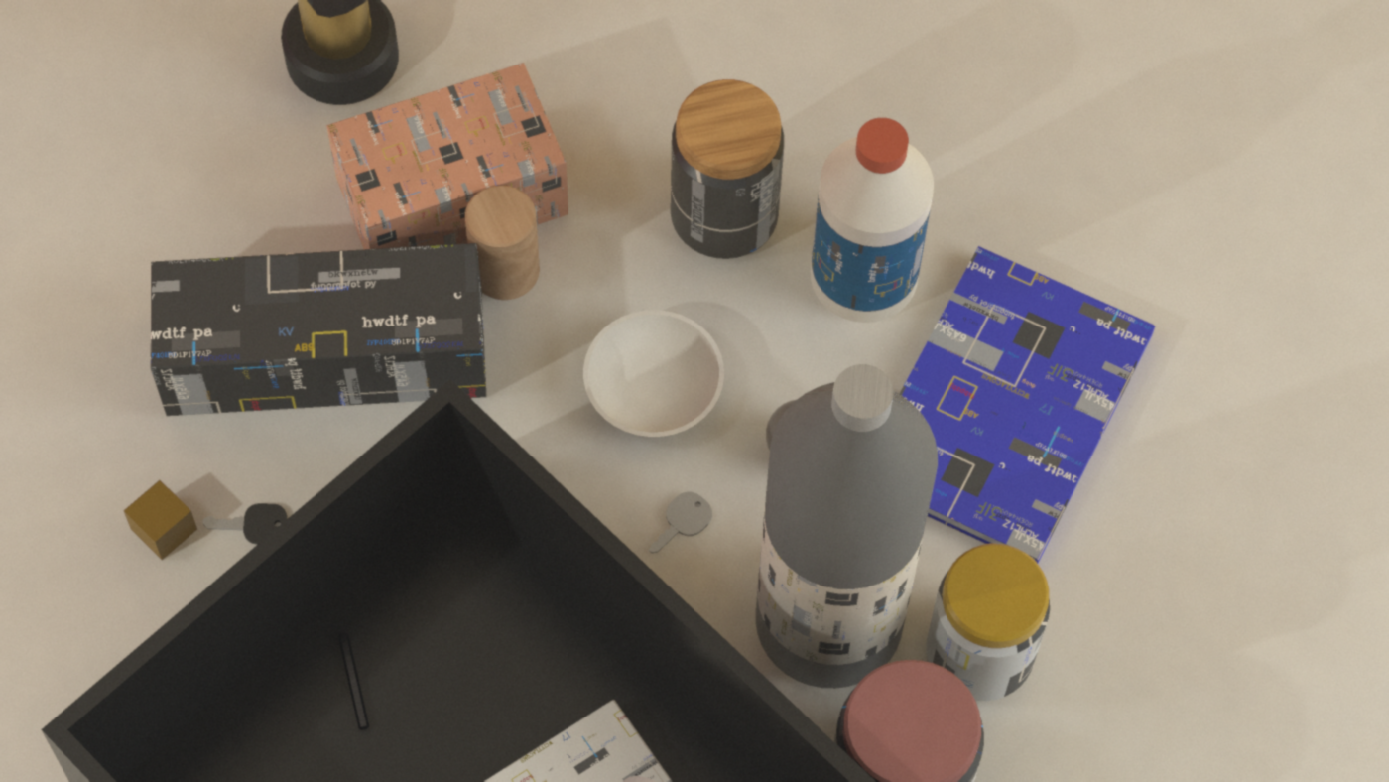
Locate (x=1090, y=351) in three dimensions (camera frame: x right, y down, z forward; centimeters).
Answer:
(24.3, -2.4, 185.1)

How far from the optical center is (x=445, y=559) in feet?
5.892

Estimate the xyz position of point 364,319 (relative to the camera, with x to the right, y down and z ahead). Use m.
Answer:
(-0.196, -0.043, 1.793)

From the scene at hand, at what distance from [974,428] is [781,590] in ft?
0.712

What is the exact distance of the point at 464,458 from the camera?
1.770 m

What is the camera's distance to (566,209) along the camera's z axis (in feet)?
6.215

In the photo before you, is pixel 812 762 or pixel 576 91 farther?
pixel 576 91

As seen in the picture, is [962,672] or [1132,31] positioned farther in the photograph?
[1132,31]

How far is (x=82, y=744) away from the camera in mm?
1654

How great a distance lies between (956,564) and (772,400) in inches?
8.00

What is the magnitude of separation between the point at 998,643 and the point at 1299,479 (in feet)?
0.858

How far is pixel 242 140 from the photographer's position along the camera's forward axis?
1.922 metres

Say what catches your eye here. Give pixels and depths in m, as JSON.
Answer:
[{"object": "key", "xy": [685, 518], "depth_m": 1.809}, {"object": "box", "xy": [316, 328], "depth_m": 1.789}]

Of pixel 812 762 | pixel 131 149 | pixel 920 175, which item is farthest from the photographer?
pixel 131 149

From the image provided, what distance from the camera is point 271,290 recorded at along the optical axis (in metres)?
1.800

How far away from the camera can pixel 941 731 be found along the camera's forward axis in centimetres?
164.5

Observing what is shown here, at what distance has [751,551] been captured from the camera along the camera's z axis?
1.804 metres

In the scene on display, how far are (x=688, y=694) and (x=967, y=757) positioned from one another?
187mm
